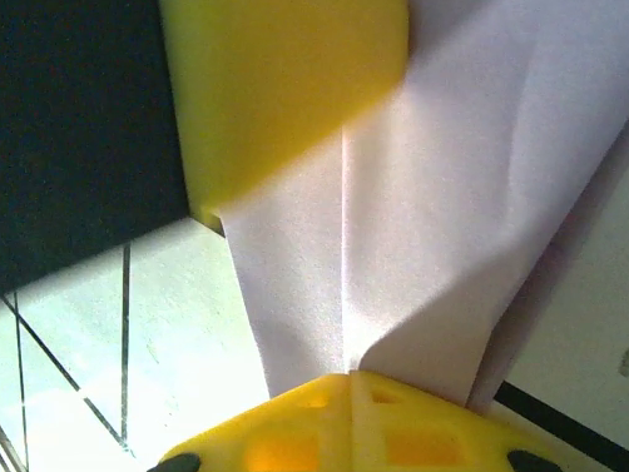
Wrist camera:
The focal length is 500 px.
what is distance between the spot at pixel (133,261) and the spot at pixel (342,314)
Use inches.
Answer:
Approx. 3.1 in.
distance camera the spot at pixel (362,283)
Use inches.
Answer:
Approx. 3.5 in.
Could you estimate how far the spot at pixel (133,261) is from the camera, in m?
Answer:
Approx. 0.147 m.
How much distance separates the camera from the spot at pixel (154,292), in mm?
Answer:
Approx. 142 mm.
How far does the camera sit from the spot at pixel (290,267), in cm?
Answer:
Approx. 10.1 cm.
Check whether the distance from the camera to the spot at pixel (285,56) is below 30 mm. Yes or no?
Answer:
No.
